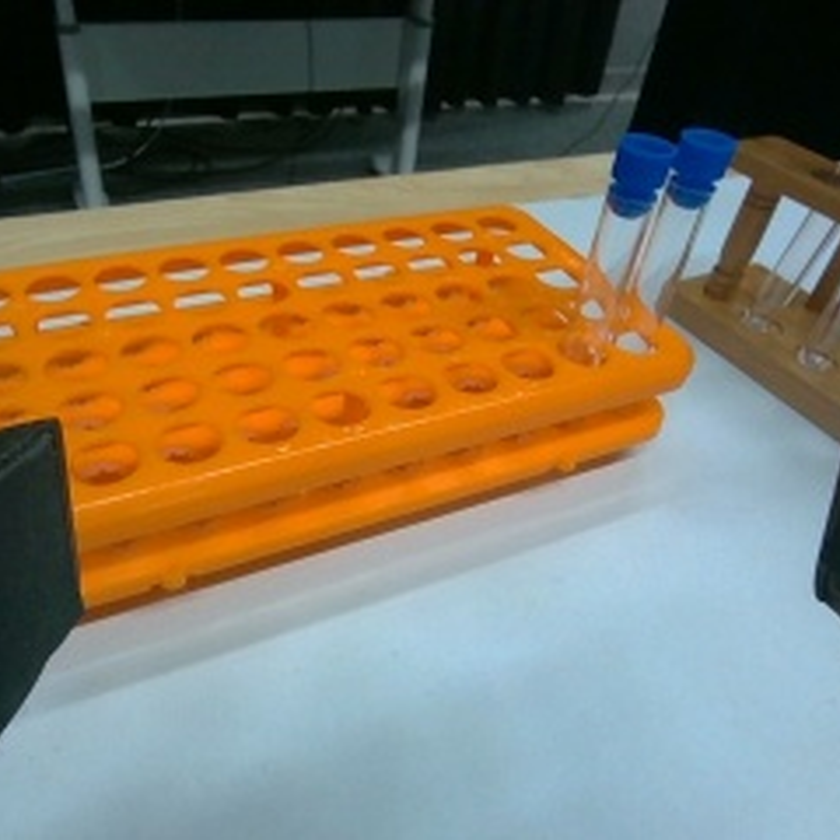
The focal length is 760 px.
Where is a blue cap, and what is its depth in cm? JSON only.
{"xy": [705, 148], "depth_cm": 22.1}
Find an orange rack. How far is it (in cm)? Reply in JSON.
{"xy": [306, 383], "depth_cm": 23.2}
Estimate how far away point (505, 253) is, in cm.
30.9
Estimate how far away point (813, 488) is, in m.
0.29
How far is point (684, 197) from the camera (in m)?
0.23
